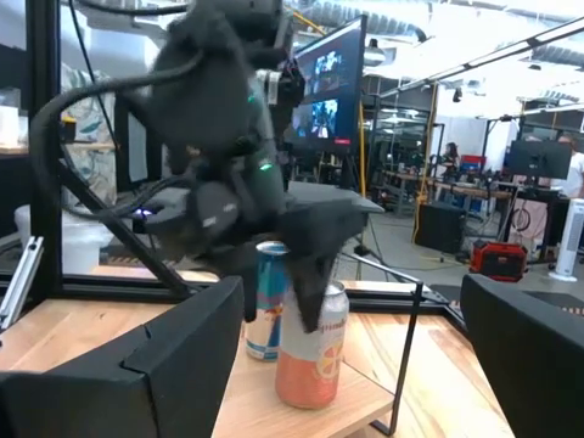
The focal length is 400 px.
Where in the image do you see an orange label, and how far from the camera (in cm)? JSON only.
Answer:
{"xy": [310, 347], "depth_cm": 38.2}

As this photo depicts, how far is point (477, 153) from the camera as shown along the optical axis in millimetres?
5230

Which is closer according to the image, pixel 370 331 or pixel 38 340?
pixel 38 340

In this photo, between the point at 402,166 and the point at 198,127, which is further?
the point at 402,166

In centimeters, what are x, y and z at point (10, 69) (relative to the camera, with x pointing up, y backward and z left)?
(111.1, -306.8, 209.2)

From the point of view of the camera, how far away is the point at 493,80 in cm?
518.9

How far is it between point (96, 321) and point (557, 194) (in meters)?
4.803

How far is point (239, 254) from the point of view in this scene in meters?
0.366

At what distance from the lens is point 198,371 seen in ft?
0.254

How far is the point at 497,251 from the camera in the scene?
3940 mm

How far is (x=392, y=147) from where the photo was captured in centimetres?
553.3

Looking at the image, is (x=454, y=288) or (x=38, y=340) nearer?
(x=38, y=340)

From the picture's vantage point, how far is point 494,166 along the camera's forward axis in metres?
5.220

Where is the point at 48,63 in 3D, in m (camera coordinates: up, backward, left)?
(0.248, -0.655, 0.389)

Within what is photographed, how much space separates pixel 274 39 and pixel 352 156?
2.917ft

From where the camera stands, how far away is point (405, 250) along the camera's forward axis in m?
4.649

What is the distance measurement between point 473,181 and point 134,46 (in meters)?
4.509

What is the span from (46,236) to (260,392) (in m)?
0.481
